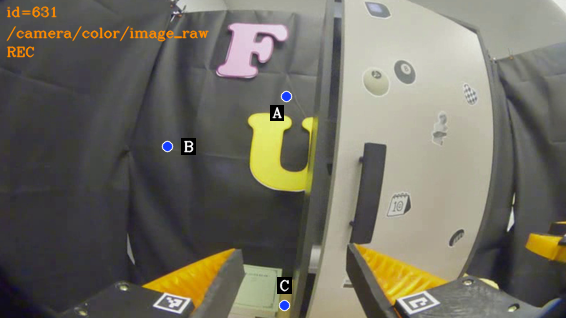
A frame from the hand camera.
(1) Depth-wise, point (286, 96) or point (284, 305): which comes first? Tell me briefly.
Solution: That's point (284, 305).
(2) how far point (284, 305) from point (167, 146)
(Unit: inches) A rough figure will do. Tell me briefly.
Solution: About 33 inches, straight-line.
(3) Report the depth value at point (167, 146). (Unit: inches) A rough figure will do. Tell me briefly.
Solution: Around 35 inches.
